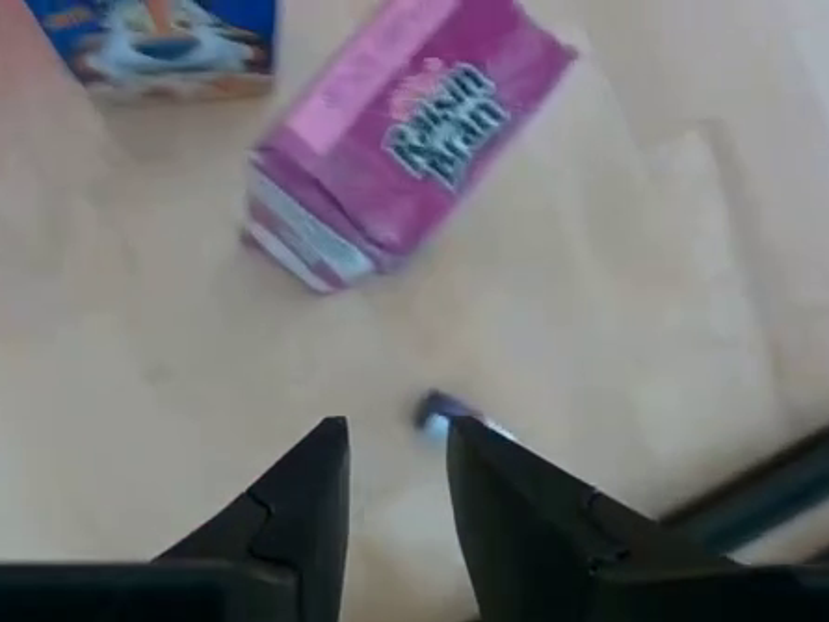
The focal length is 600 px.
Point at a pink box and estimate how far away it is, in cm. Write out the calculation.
Location: (378, 151)
Edges: (324, 70), (465, 192)
Apparent span = √((465 − 324)² + (192 − 70)²) = 186 px
Real span ≈ 4.1 cm
Distance = focal length × real span / apparent span = 600 × 4.1 / 186 = 13.2 cm
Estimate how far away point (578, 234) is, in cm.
26.5
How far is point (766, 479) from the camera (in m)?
0.27
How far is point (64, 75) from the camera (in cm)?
23.6
